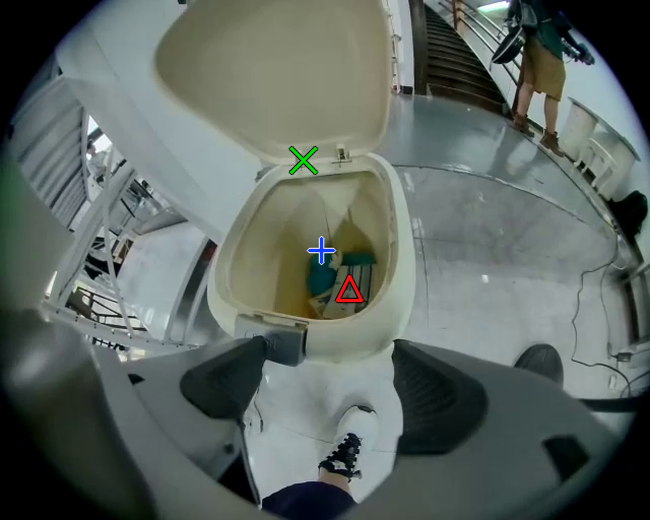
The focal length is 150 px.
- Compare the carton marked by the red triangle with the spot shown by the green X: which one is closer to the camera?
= spot shown by the green X
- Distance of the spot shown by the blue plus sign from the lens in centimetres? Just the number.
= 43.6
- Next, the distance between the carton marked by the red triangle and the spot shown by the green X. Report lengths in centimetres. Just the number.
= 31.8
